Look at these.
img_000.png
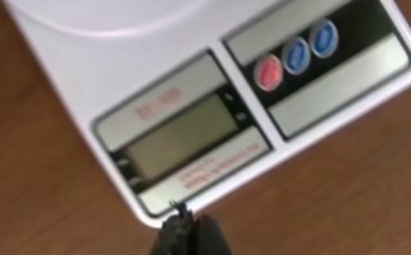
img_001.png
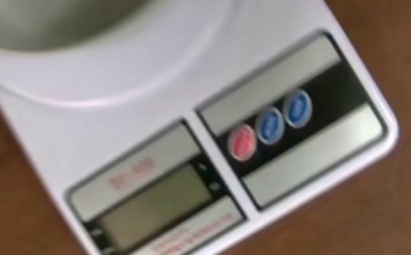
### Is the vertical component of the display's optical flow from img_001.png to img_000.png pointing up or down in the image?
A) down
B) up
B) up

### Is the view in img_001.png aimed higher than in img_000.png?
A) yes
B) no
A) yes

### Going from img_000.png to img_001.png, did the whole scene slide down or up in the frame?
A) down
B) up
A) down

